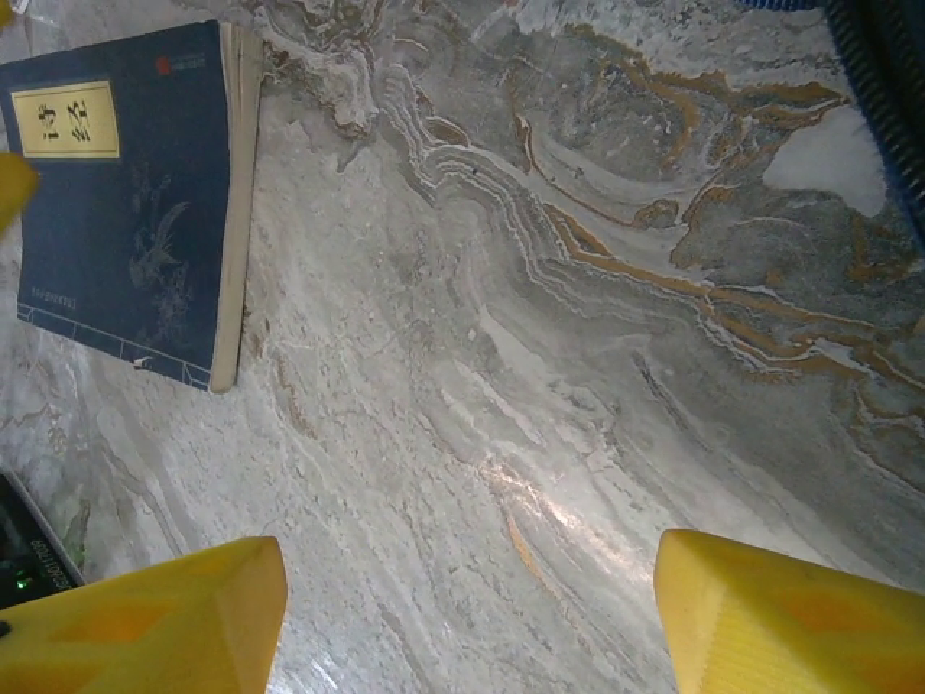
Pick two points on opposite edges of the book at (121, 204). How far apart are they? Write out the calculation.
Actual size ≈ 13.3 cm
Opposite edges: (111, 355), (133, 36)
Size in pixels = √((133 − 111)² + (355 − 36)²) = 320 px
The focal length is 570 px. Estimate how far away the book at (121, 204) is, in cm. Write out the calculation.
Distance from the camera = focal length × actual size ÷ size in pixels = 570 × 13.3 ÷ 320 = 23.7 cm
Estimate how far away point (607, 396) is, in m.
0.134
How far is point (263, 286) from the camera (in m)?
0.206
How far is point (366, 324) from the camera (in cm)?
17.7
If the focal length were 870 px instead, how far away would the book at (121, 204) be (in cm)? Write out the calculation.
Distance from the camera = focal length × actual size ÷ size in pixels = 870 × 13.3 ÷ 320 = 36.2 cm
